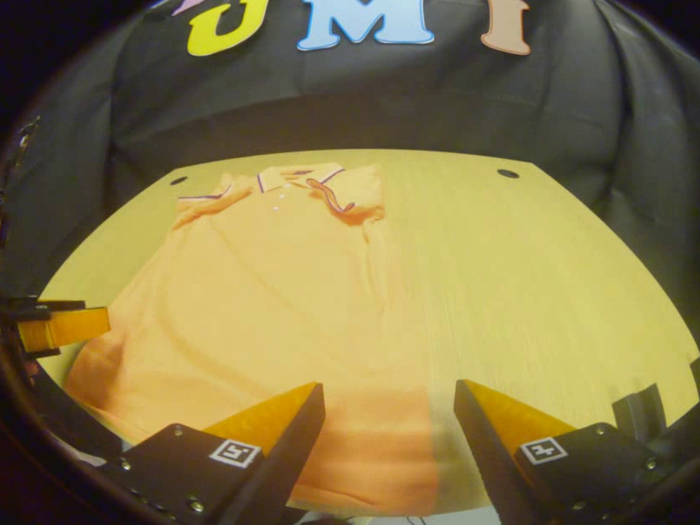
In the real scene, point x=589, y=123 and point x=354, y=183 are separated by 69.2 centimetres, point to point.
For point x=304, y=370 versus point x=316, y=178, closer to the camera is point x=304, y=370.
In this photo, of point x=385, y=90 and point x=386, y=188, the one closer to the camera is point x=386, y=188.
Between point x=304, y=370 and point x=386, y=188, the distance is 35.5 centimetres.
